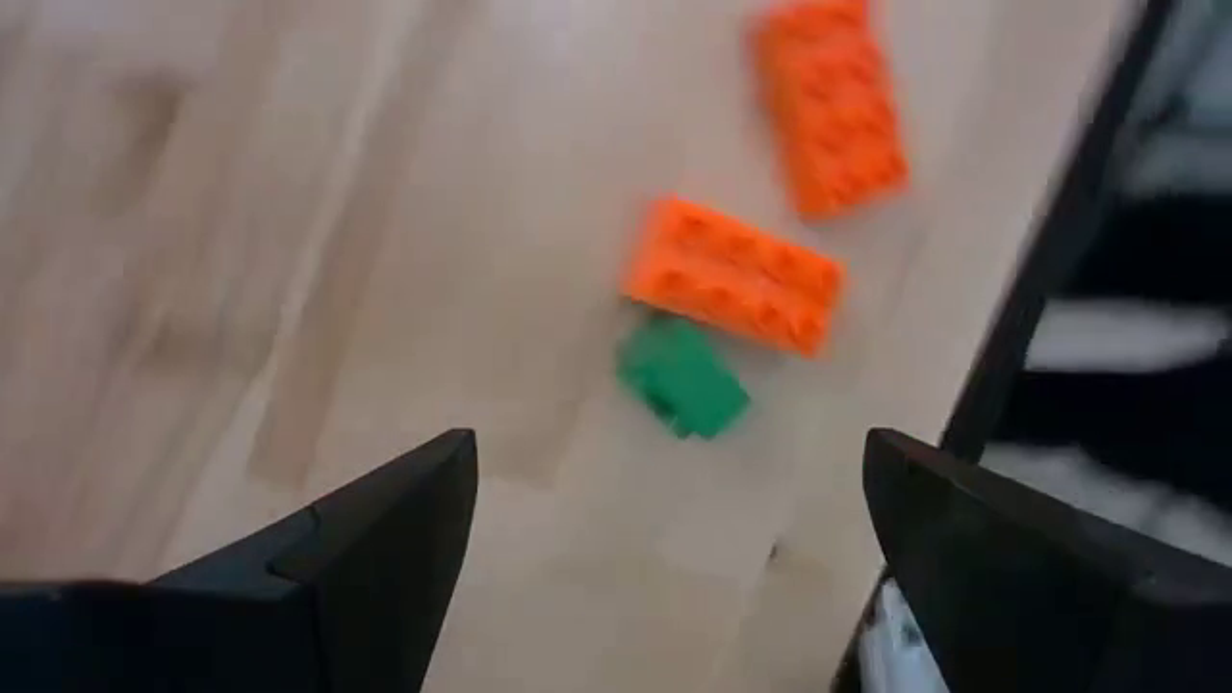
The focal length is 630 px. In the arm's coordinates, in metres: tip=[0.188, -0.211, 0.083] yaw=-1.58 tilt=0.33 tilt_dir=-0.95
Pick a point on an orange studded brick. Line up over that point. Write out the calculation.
Orange studded brick: pixel (717, 270)
Spot straight below the gripper: (572, 367)
Offset right in the picture ~ 0.037 m
Offset up in the picture ~ 0.031 m
Picture right, in the arm's axes = (cos(yaw), sin(yaw)) = (cos(-1.58), sin(-1.58)) = (-0.009, -1.000)
Picture up, in the arm's axes = (-sin(yaw), cos(yaw)) = (1.000, -0.009)
Move = offset right * picture right + offset up * picture up = 0.037 * (-0.009, -1.000) + 0.031 * (1.000, -0.009) = (0.031, -0.037) m
New position = tip + move = (0.188, -0.211) + (0.031, -0.037) = (0.219, -0.248) m
Length of the move = sqrt(0.031**2 + (-0.037)**2) = 0.048 m
Already lined up (within 0.02 m)? 0.048 >= 0.02, so no
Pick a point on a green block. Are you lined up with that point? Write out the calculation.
Green block: pixel (674, 368)
Spot straight below the gripper: (572, 367)
Offset right in the picture ~ 0.026 m
Offset up in the picture ~ 0.003 m
Picture right, in the arm's axes = (cos(yaw), sin(yaw)) = (cos(-1.58), sin(-1.58)) = (-0.009, -1.000)
Picture up, in the arm's axes = (-sin(yaw), cos(yaw)) = (1.000, -0.009)
Move = offset right * picture right + offset up * picture up = 0.026 * (-0.009, -1.000) + 0.003 * (1.000, -0.009) = (0.003, -0.026) m
New position = tip + move = (0.188, -0.211) + (0.003, -0.026) = (0.191, -0.237) m
Length of the move = sqrt(0.003**2 + (-0.026)**2) = 0.026 m
Lined up (within 0.02 m)? 0.026 >= 0.02, so no
